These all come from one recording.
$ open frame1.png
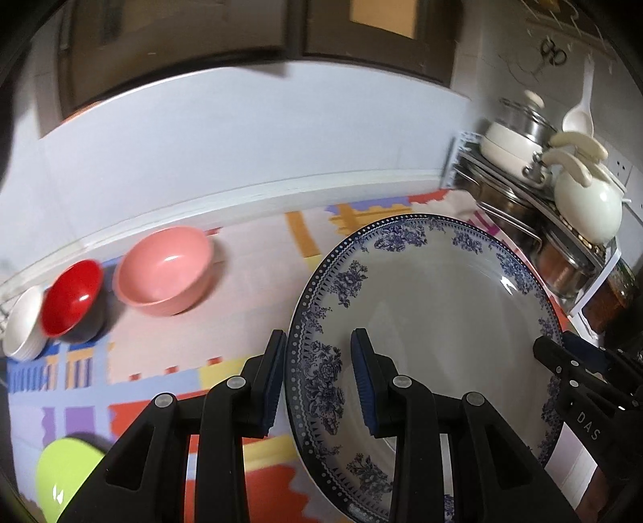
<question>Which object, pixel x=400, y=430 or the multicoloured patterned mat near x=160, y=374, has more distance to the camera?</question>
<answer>the multicoloured patterned mat near x=160, y=374</answer>
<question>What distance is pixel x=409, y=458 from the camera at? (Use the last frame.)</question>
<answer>~1.9 in</answer>
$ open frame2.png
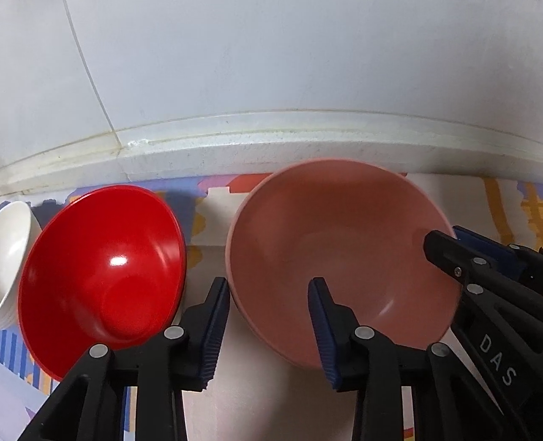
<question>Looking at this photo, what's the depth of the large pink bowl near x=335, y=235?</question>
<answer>~6.8 in</answer>
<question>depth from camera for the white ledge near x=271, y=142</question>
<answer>~7.6 in</answer>
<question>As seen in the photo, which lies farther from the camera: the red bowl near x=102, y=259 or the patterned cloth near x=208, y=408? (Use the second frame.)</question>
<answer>the red bowl</answer>
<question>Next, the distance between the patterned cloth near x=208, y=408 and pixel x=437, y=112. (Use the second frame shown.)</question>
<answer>~11.0 in</answer>
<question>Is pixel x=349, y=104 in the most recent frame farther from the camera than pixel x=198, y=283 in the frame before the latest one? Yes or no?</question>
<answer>no</answer>
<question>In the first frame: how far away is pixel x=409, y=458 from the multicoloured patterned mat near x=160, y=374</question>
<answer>~9.7 in</answer>
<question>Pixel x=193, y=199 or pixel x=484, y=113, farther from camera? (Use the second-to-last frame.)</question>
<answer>pixel x=484, y=113</answer>
